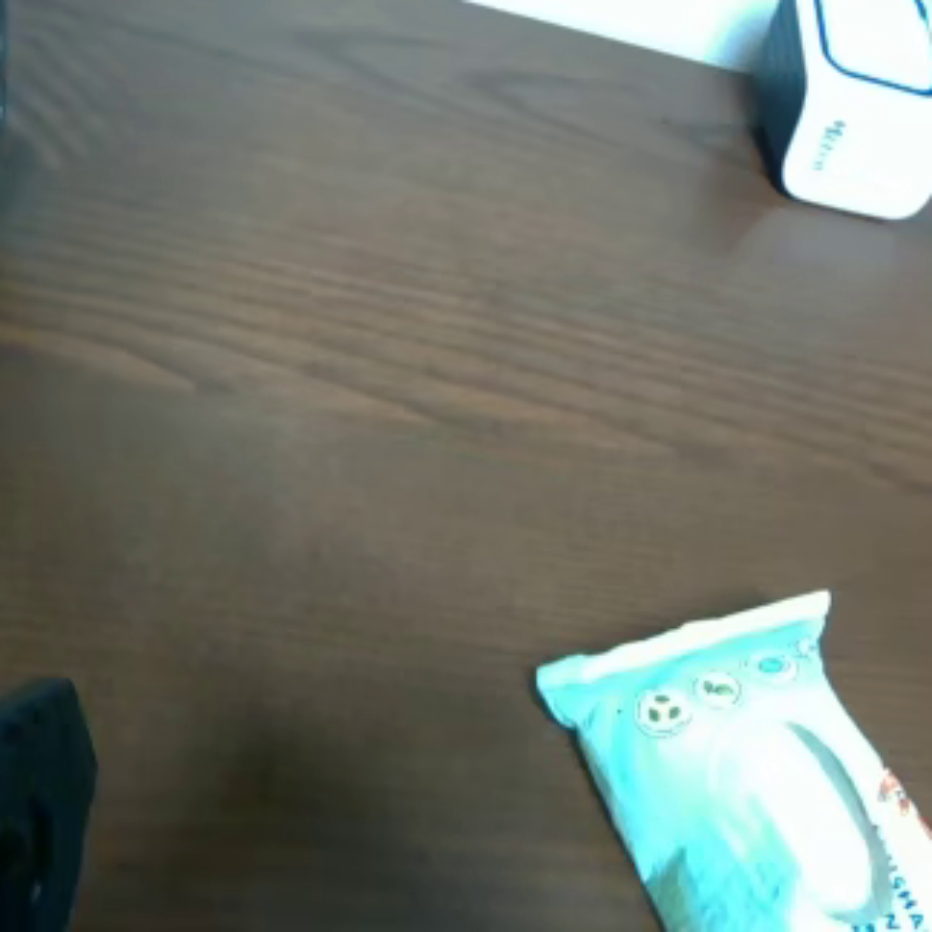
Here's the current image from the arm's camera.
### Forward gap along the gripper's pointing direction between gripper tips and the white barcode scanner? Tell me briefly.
About 409 millimetres, forward only.

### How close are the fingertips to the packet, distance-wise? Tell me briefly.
Roughly 131 millimetres.

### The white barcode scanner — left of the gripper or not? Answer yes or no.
no

